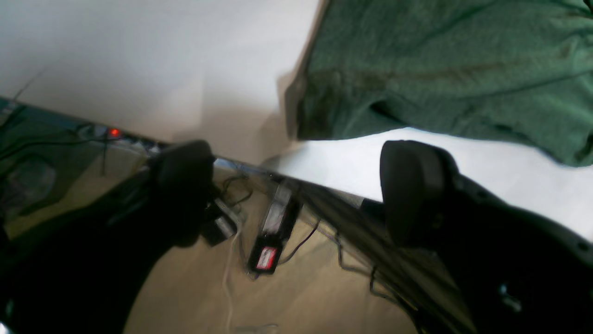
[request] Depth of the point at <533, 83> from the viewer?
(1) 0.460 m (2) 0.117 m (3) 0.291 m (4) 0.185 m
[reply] 4
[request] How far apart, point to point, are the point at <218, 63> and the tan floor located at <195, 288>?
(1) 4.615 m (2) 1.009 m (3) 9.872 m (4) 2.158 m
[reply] 2
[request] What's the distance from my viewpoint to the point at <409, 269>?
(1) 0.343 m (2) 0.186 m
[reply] 1
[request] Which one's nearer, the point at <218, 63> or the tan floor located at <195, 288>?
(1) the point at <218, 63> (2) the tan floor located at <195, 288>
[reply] 1
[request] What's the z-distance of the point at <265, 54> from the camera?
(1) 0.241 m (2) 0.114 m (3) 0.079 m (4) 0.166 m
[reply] 2
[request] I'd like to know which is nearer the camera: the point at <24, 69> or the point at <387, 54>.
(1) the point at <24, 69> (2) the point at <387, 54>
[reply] 1
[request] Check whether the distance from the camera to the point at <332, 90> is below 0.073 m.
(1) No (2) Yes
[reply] 1
